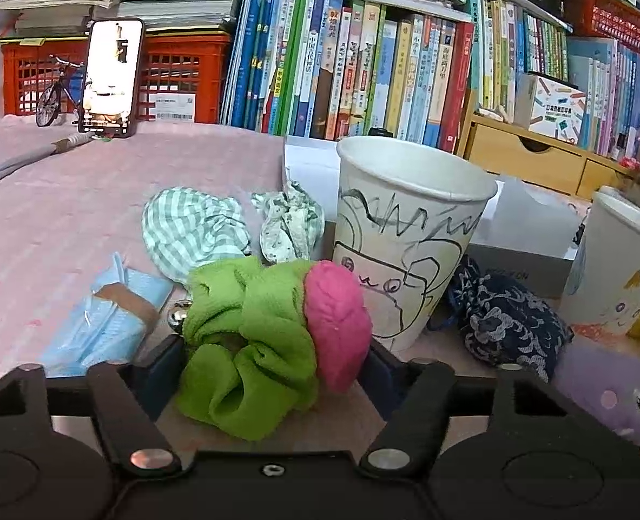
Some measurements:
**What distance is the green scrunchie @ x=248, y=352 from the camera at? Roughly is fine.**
13 cm

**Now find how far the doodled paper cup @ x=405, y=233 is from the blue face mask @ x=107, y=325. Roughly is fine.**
13 cm

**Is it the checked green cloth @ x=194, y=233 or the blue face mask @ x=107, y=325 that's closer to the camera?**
The blue face mask

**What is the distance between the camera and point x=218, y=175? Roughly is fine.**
37 cm

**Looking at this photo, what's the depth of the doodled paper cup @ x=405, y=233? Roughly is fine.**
16 cm

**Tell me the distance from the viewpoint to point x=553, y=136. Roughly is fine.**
59 cm

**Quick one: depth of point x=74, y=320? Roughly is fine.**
16 cm

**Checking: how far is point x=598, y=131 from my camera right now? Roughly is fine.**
59 cm

